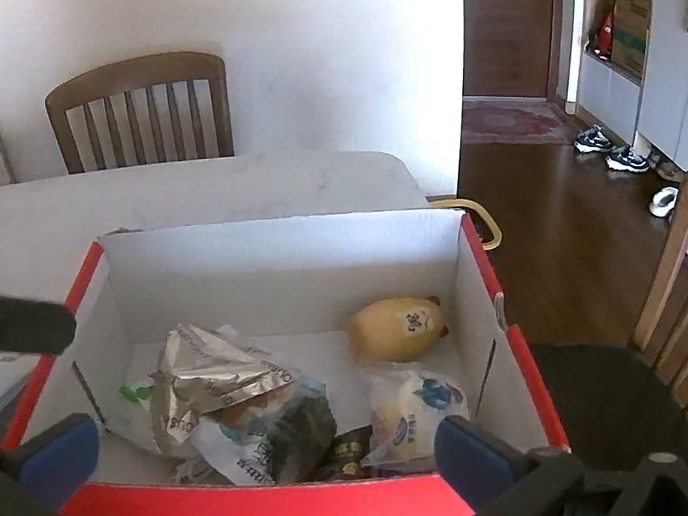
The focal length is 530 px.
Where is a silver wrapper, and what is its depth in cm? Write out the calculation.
Position in the image: (203, 373)
Edge pixels: (179, 325), (227, 407)
Apparent size = √((227 - 179)² + (407 - 325)²) = 95 px
True size ≈ 6.0 cm
Depth = focal length · true size / apparent size = 530 · 6.0 / 95 = 33.5 cm
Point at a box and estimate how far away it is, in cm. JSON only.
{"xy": [630, 13], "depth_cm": 180.5}
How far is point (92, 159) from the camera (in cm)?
131.1
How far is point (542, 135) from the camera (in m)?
2.393
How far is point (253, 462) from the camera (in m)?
0.309
